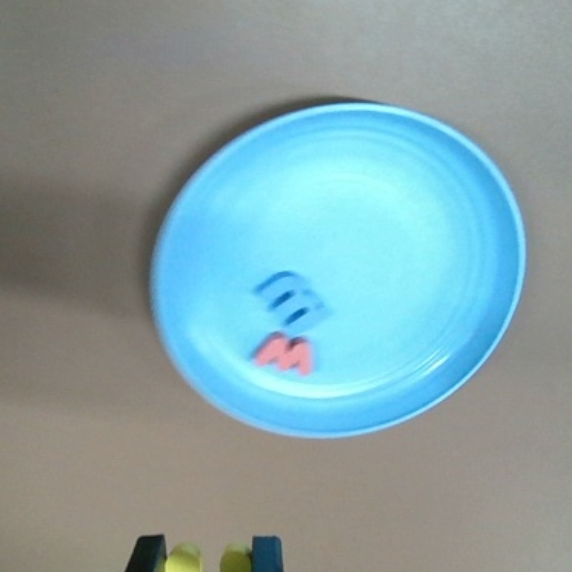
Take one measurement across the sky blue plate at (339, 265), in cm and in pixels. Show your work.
Real span ≈ 19.6 cm
Opposite edges: (156, 315), (520, 224)
Span in pixels = √((520 - 156)² + (315 - 224)²) = 375 px
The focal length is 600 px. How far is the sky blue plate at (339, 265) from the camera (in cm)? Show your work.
Distance from the camera = focal length · real span / span in pixels = 600 · 19.6 / 375 = 31.4 cm
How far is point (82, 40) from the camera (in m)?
0.273
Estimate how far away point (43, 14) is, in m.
0.267
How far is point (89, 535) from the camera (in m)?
0.451
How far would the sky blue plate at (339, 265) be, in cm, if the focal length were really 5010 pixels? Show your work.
Distance from the camera = focal length · real span / span in pixels = 5010 · 19.6 / 375 = 261.9 cm
